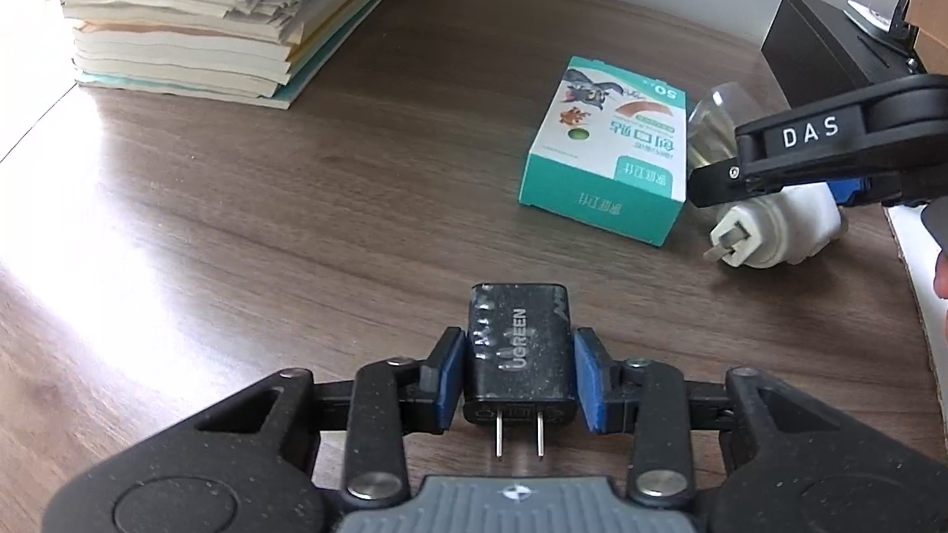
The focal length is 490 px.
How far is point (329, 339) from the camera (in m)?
0.166
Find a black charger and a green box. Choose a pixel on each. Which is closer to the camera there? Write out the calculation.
Black charger: at (520, 370), depth ≈ 13.7 cm
Green box: at (607, 152), depth ≈ 21.2 cm
Comparison: 13.7 < 21.2
Closer to the camera: black charger
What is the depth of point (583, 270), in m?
0.207
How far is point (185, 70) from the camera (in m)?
0.235
